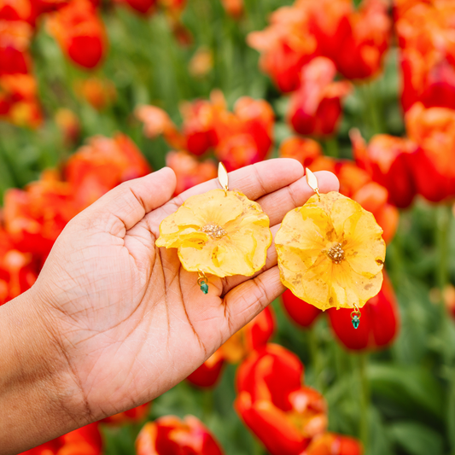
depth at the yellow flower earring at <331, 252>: 14.5 in
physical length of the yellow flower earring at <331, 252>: 3.4 in
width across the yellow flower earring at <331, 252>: 2.2 in
